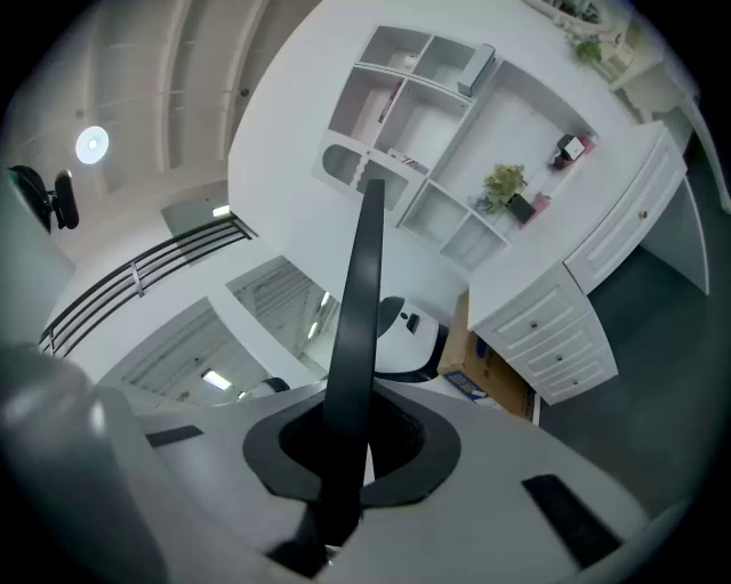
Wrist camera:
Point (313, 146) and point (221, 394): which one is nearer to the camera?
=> Point (313, 146)
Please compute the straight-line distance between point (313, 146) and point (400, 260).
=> 47.3 inches
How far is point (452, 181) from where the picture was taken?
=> 34.3 inches
